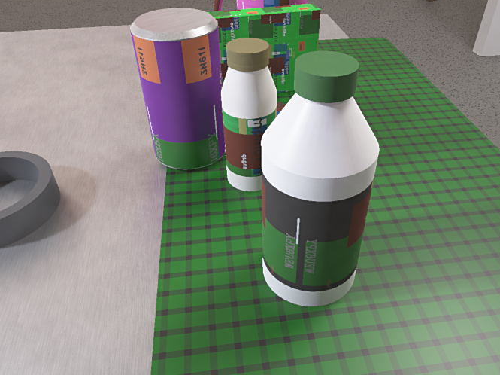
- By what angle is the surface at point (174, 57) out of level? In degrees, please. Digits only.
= 90
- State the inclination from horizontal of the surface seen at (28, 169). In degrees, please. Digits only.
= 90
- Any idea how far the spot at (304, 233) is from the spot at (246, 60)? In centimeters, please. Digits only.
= 13.1
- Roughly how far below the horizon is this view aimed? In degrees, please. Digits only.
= 39
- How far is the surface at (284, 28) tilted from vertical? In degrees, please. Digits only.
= 0
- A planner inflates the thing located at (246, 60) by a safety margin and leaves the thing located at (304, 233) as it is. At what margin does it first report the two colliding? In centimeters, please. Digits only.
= 5.8
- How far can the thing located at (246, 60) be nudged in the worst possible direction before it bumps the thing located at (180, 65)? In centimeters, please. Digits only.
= 1.4
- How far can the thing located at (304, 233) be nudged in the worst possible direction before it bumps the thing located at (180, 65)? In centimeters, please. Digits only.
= 10.6
